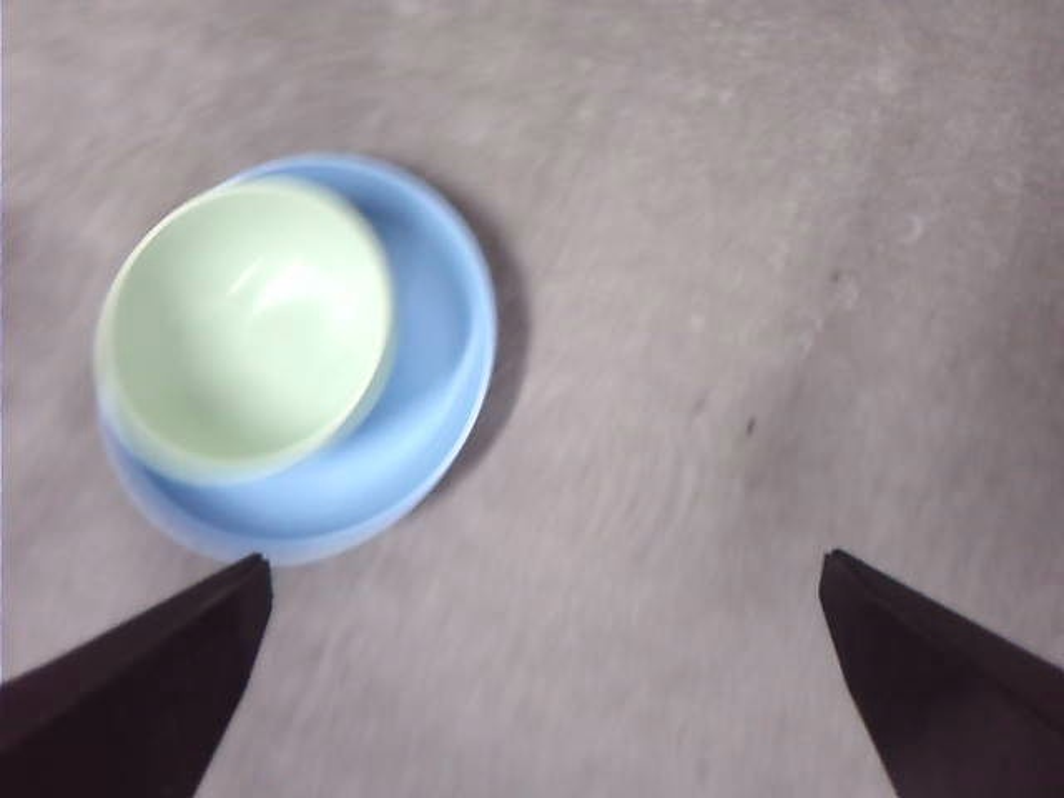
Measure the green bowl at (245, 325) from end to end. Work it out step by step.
True span ≈ 13.9 cm
Opposite edges: (96, 356), (392, 304)
Span in the image = √((392 − 96)² + (356 − 304)²) = 301 px
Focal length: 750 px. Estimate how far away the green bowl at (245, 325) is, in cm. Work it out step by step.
Distance from the camera = focal length × true span ÷ span in the image = 750 × 13.9 ÷ 301 = 34.6 cm
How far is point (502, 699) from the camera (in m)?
0.329
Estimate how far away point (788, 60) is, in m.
0.376
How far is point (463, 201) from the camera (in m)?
0.390
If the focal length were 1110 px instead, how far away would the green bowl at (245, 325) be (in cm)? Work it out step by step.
Distance from the camera = focal length × true span ÷ span in the image = 1110 × 13.9 ÷ 301 = 51.3 cm
